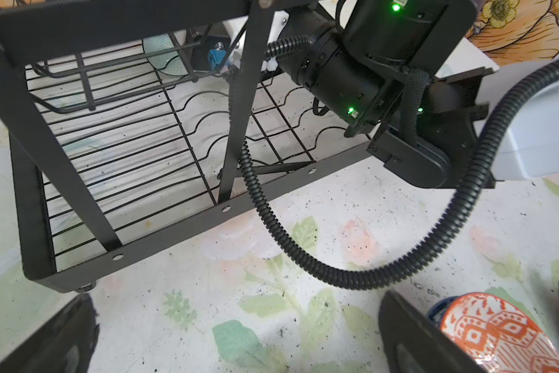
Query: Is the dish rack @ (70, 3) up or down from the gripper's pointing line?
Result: up
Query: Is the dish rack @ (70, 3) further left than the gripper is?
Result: yes
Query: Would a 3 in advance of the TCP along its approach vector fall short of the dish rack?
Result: no
